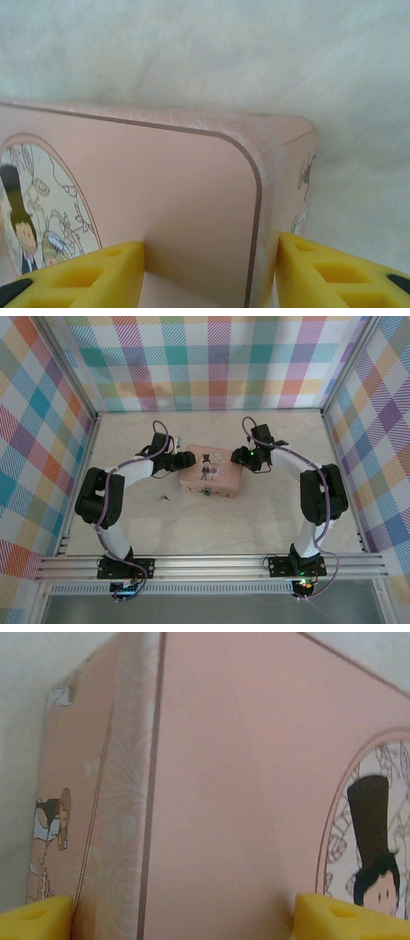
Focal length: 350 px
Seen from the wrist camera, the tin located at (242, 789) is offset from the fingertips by 15 millimetres right.
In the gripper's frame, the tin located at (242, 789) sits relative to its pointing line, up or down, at 29 millimetres up.
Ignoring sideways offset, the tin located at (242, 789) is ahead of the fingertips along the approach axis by 15 millimetres.
